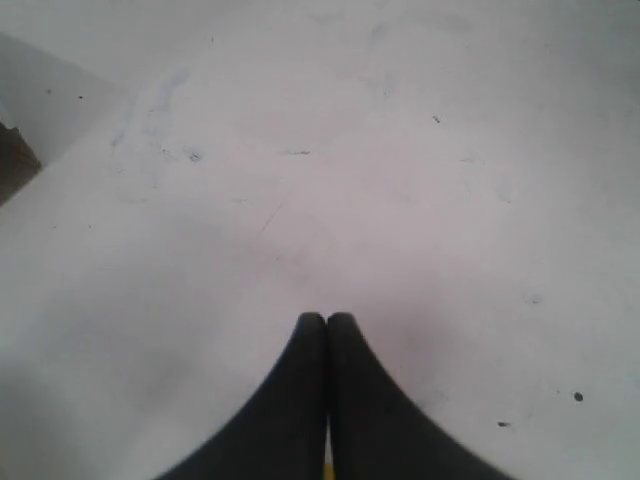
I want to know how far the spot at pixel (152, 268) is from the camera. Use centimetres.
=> Close to 27.8 cm.
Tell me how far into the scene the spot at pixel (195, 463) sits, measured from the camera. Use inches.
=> Around 2.5 in.
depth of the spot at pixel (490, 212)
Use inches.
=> Estimated at 12.4 in.
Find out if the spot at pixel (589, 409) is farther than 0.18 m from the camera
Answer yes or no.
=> Yes
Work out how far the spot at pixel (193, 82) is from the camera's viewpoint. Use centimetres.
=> Estimated at 38.4 cm.
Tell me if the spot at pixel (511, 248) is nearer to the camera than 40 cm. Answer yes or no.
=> Yes
